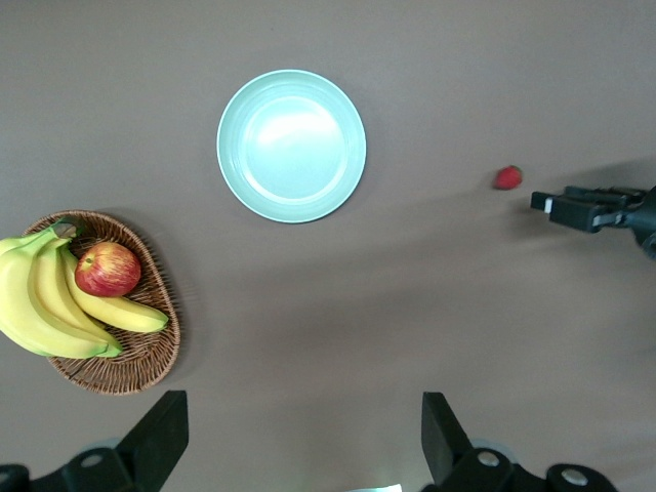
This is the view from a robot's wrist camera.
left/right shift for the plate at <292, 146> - Left by 4.3 cm.
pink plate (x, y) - Can't see any pink plate.
